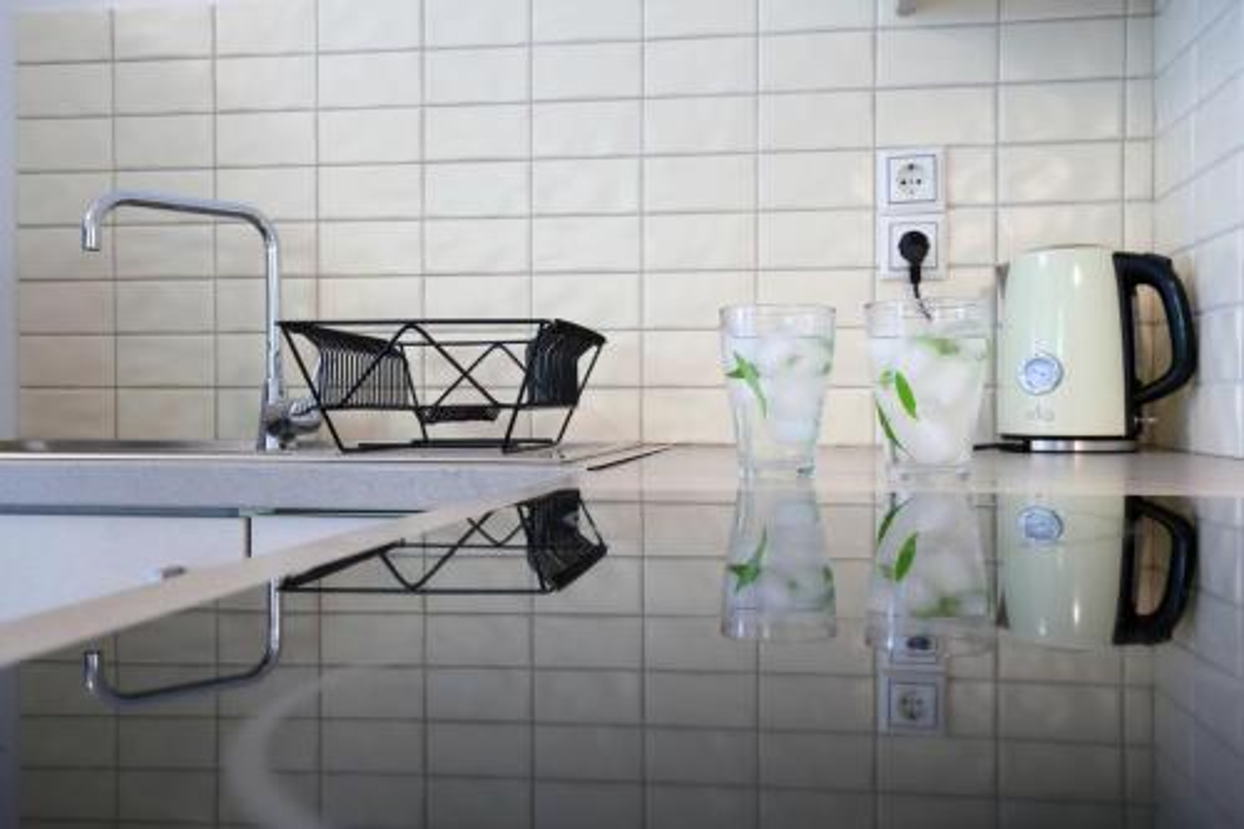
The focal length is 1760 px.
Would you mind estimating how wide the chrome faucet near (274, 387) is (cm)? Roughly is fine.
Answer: 22 centimetres
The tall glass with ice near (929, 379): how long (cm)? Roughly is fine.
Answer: 14 centimetres
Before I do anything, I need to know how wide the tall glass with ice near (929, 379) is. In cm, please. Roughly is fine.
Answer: 9 centimetres
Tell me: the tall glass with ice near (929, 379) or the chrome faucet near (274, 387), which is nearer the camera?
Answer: the tall glass with ice
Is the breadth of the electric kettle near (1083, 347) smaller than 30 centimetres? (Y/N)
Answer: Y
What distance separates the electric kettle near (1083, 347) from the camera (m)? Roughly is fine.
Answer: 1.83 metres
